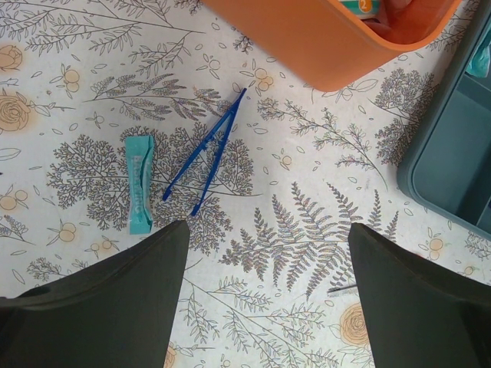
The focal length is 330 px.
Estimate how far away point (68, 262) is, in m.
0.254
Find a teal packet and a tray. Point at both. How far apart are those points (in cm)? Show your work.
Teal packet: pixel (138, 143), depth ≈ 25.2 cm
Tray: pixel (479, 120), depth ≈ 29.1 cm
Difference across the image ≈ 28.8 cm
Depth difference = 29.1 - 25.2 = 3.9 cm
Straight-line distance = sqrt(difference across the image^2 + depth difference^2) = sqrt(28.8^2 + 3.9^2) = 29.1 cm
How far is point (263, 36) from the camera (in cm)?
22.8
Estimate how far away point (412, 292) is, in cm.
8.3
